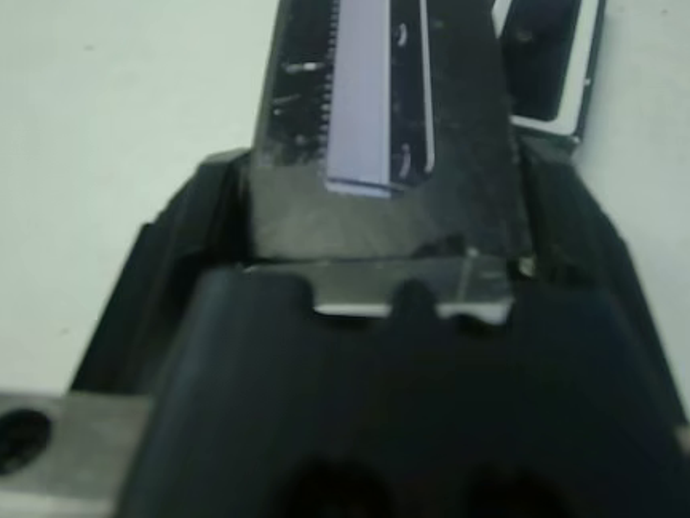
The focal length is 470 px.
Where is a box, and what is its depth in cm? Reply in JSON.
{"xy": [384, 159], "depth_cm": 9.3}
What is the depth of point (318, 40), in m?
0.112
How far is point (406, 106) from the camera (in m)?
0.099
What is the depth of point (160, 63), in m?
0.234
